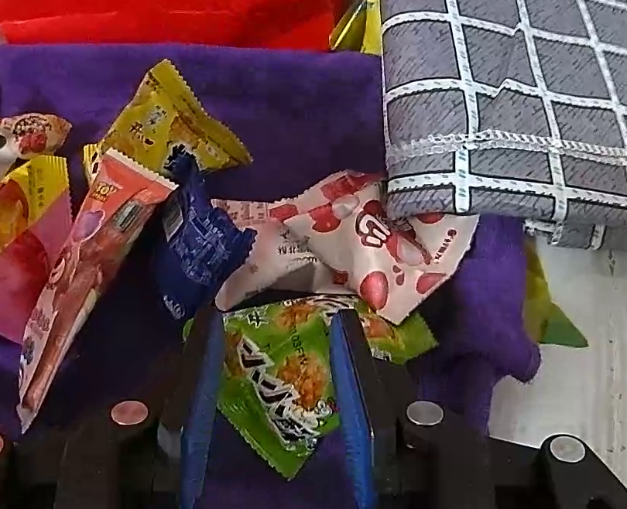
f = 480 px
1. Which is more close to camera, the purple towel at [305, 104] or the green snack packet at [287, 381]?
green snack packet
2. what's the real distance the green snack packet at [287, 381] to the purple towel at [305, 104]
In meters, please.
0.144
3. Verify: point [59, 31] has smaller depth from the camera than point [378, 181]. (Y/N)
N
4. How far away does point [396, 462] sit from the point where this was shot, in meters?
0.077
